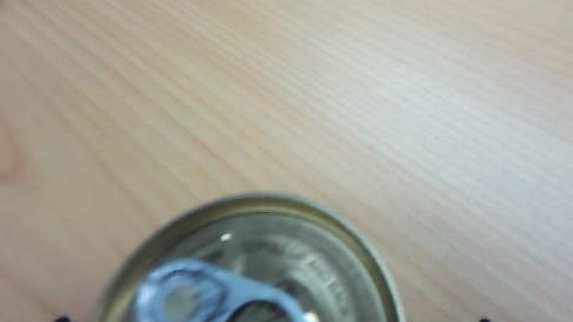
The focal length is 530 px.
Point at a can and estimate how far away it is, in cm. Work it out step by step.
Location: (282, 244)
Edge pixels: (99, 303), (400, 303)
Apparent size = 400 - 99 = 301 px
Physical size ≈ 5.5 cm
Depth = focal length × physical size / apparent size = 530 × 5.5 / 301 = 9.7 cm
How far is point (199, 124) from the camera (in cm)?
16.7
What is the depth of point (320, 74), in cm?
17.4
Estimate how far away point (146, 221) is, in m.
0.150
